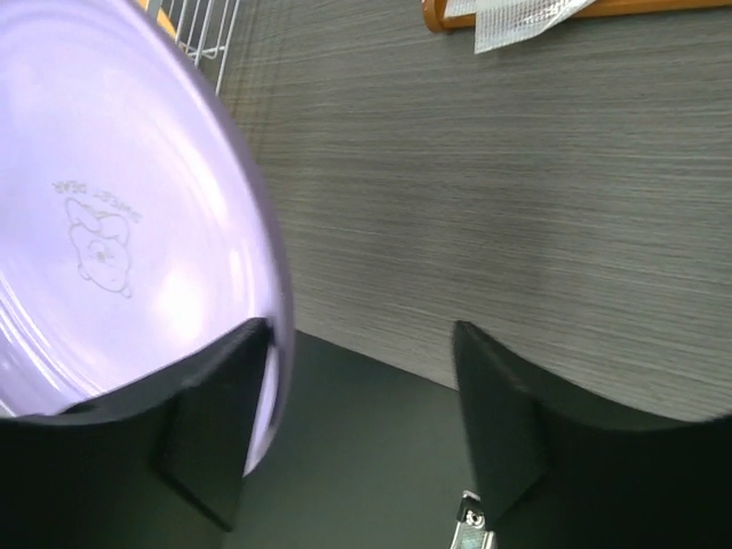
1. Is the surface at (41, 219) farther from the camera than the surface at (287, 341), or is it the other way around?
The surface at (41, 219) is further away.
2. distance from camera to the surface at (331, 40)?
It's roughly 40.6 cm from the lens.
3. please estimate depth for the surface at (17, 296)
19.6 cm or so.
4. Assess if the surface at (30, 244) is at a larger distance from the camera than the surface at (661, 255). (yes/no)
no
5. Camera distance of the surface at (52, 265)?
That's 18.5 cm.
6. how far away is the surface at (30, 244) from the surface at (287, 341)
My estimate is 13.0 cm.
